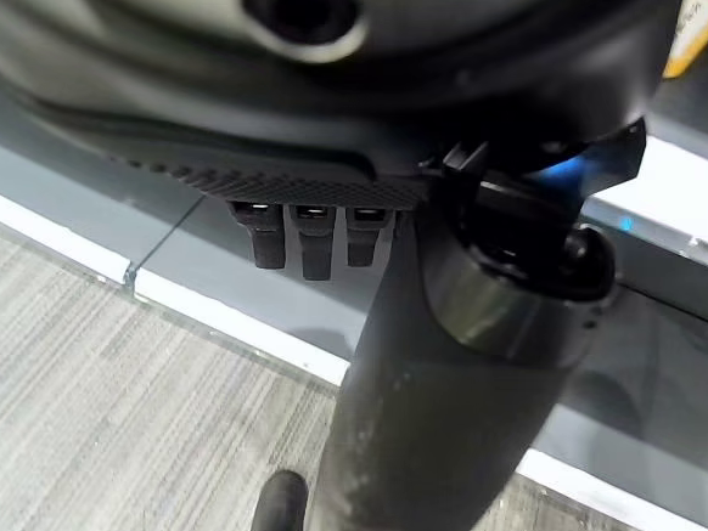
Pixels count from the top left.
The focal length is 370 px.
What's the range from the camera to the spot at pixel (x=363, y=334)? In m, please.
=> 0.077 m
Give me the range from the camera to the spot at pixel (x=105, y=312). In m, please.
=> 0.616 m
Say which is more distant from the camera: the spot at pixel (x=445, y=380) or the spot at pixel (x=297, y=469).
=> the spot at pixel (x=297, y=469)
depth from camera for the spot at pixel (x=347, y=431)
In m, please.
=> 0.079 m
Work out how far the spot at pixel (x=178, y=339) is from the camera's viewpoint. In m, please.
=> 0.602 m
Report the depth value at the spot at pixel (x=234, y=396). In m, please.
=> 0.568 m
